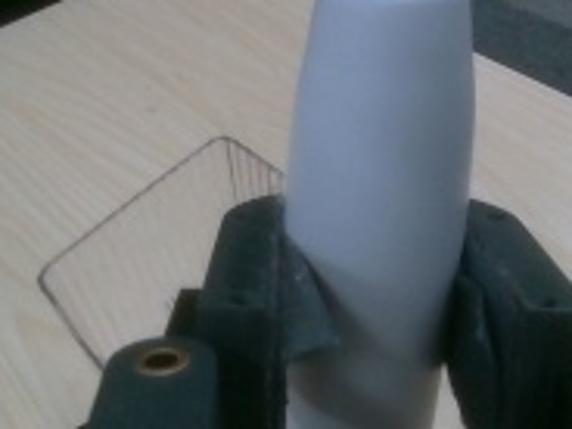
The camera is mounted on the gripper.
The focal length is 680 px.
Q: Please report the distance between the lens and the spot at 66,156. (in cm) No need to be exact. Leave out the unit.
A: 45
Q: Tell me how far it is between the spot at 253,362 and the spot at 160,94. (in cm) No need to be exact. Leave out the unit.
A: 44
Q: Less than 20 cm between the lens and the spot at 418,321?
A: yes
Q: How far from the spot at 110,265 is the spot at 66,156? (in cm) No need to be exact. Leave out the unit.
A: 21
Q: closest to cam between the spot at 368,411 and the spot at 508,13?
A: spot at 368,411
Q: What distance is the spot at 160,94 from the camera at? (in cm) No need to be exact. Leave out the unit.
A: 49
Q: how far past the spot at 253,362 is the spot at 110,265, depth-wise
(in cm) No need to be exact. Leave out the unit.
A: 19
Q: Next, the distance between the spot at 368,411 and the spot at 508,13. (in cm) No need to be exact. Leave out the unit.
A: 177
